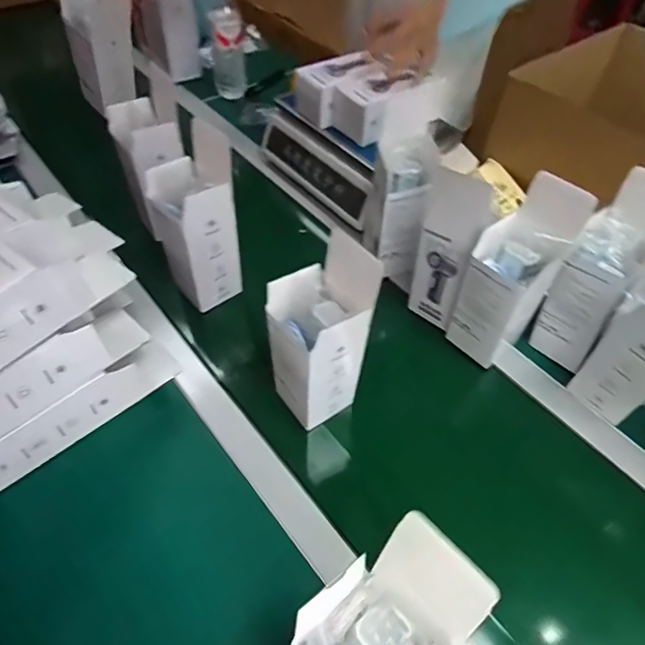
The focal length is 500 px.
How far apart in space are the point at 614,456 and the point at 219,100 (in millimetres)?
997

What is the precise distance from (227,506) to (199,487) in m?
0.05

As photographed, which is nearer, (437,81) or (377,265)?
(377,265)

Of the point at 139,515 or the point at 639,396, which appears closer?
the point at 639,396

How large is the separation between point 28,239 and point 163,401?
23.9 cm

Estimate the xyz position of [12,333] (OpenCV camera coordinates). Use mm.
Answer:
(-289, 10, 466)

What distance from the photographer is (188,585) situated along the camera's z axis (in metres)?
0.68

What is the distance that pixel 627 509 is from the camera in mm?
665

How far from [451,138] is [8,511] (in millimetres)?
811

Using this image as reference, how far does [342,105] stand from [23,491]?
2.193ft

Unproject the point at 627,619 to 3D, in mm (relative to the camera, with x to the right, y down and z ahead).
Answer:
(422, 410, 691)

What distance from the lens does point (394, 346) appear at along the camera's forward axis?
2.626ft

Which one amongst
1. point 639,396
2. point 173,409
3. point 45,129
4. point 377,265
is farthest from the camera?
point 45,129

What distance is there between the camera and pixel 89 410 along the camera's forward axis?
1.881 ft

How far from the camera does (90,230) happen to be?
0.62 meters

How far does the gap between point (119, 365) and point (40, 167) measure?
677 mm

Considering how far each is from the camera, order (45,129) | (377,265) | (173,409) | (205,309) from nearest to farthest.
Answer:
(377,265)
(173,409)
(205,309)
(45,129)

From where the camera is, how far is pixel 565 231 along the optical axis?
0.55 metres

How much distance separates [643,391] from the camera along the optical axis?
539mm

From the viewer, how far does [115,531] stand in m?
0.64

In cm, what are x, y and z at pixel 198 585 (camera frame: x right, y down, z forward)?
(-17.0, 36.0, 68.5)

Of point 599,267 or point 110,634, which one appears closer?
point 599,267

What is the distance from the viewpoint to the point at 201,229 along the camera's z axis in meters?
0.62
